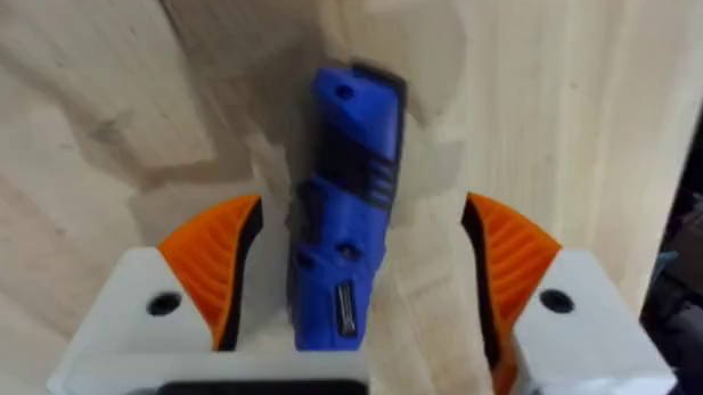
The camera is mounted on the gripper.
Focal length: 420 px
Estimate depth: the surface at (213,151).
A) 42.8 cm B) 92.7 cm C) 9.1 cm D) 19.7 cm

D

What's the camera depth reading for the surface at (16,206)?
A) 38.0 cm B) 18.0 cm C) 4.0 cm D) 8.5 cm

B

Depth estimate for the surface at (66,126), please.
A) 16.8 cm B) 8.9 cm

A

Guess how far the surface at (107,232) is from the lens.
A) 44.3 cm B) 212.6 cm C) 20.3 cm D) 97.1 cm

C

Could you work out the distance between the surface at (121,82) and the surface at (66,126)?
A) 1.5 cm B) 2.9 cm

B

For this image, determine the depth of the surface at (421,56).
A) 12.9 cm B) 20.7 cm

B

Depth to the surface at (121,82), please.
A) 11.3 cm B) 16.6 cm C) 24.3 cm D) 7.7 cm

B

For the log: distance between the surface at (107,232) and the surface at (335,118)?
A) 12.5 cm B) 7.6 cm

A

